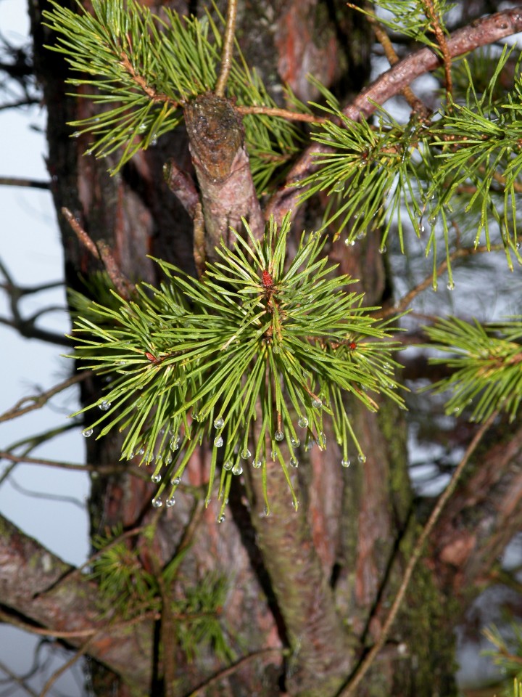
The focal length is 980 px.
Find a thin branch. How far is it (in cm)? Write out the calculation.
Pixel: (430, 278)
Endpoints: (378, 317), (501, 245)
Apparent span = sqrt((501 - 378)^2 + (317 - 245)^2) = 143 px
True span: about 6.9 cm
Depth = focal length * true span / apparent span = 980 * 6.9 / 143 = 47.3 cm
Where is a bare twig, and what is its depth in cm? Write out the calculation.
Pixel: (393, 62)
Endpoints: (370, 14), (423, 117)
Apparent span = sqrt((423 - 370)^2 + (117 - 14)^2) = 116 px
True span: about 4.5 cm
Depth = focal length * true span / apparent span = 980 * 4.5 / 116 = 38.0 cm
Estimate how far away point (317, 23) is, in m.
0.520
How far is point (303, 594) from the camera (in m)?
0.450
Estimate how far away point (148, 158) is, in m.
0.502
